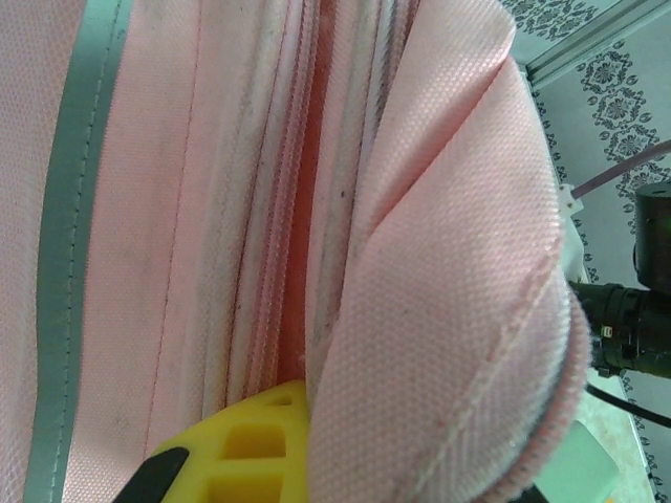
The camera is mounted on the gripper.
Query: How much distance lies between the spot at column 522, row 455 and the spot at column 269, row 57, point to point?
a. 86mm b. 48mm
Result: a
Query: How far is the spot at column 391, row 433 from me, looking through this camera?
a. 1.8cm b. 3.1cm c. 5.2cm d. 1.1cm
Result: c
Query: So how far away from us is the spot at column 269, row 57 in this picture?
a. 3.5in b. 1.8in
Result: a
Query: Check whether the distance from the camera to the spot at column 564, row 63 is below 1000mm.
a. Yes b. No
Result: a
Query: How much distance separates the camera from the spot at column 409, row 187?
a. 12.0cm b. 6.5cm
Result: b
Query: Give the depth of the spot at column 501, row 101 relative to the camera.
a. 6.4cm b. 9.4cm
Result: a
